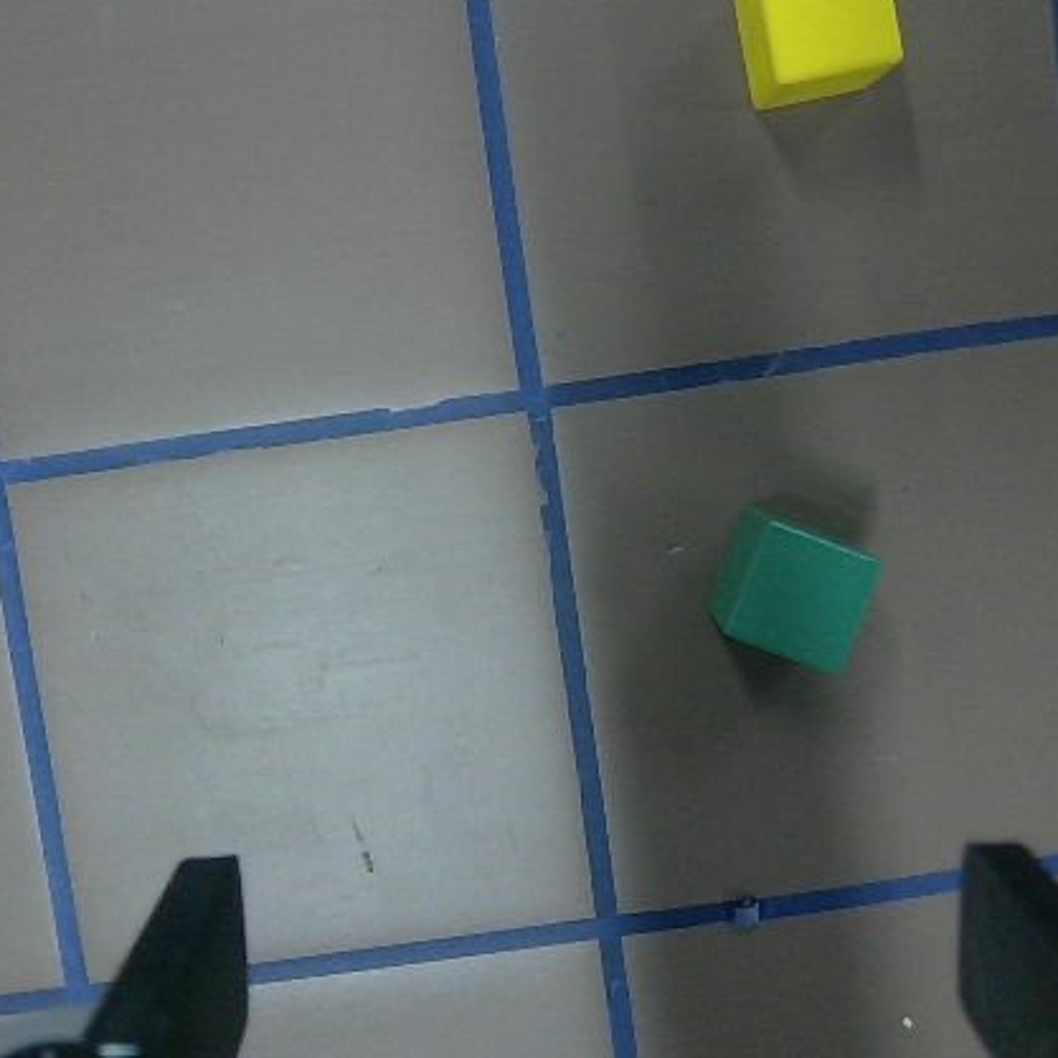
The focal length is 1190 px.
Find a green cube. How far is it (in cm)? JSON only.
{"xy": [790, 600], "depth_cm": 46.4}
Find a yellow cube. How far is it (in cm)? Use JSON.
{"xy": [818, 24], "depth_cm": 44.7}
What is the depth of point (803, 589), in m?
0.464
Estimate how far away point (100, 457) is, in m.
0.513
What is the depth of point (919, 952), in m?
0.543
